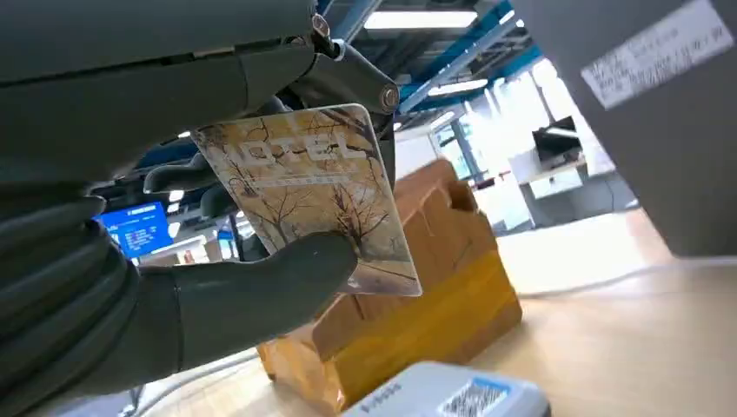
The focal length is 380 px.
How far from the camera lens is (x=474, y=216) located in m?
0.269

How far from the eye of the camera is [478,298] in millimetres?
260

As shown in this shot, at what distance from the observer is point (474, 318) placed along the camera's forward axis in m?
0.255

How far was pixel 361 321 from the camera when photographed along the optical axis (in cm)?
22.3

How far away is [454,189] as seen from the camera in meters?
0.274

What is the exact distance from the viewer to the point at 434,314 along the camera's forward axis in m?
0.244

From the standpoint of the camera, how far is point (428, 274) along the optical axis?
0.247m
